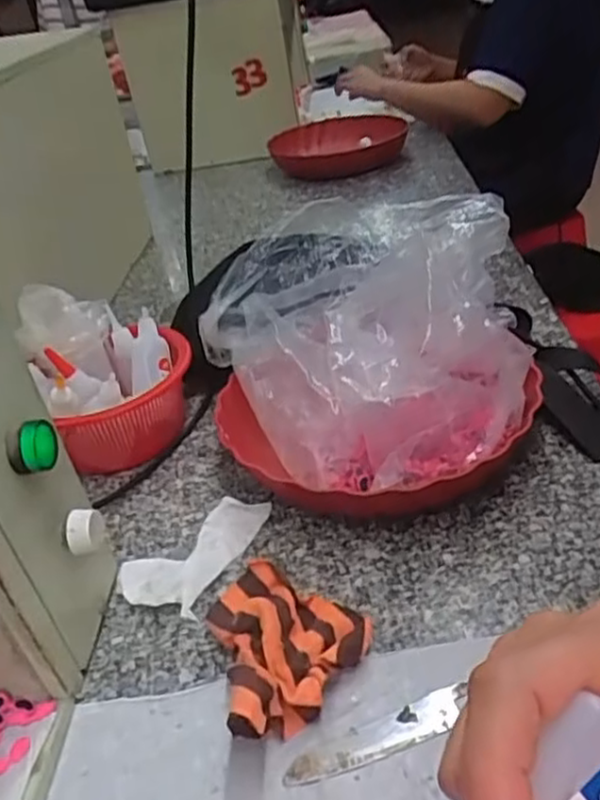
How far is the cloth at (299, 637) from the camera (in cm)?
40.9
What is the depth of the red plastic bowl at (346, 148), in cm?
124.9
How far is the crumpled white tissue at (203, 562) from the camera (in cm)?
49.4
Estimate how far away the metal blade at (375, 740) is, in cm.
36.9
